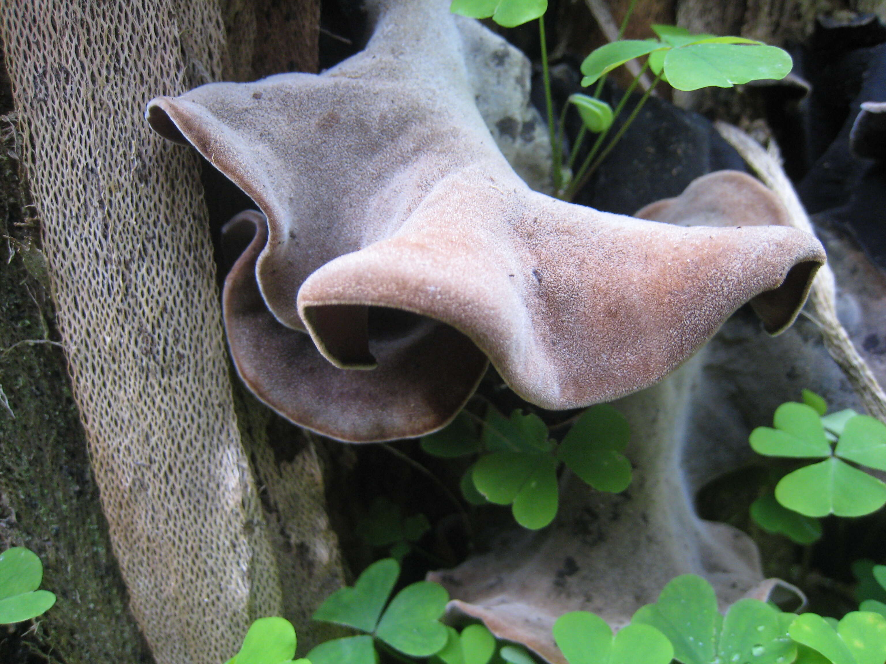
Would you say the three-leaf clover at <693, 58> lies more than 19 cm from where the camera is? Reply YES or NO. NO
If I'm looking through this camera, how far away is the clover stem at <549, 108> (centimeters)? Approximately 9.2 cm.
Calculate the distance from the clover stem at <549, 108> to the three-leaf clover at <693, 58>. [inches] Best guess: 0.8 in.
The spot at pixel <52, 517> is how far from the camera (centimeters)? Its depth is about 7.5 cm.
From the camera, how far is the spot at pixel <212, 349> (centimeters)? 7.3 cm, roughly.
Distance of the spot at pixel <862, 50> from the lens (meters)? Looks like 0.107 m.
